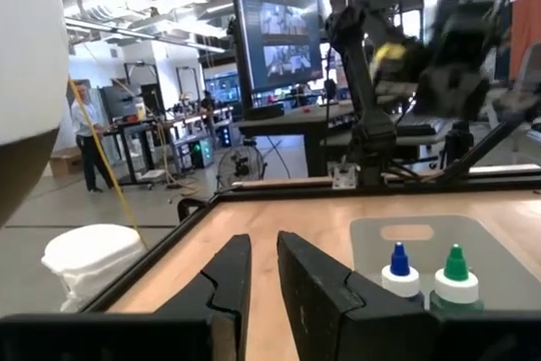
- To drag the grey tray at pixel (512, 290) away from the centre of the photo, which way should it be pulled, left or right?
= right
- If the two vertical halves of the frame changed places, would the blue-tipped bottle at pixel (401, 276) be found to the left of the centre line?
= yes
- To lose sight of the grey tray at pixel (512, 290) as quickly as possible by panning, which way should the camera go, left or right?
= left
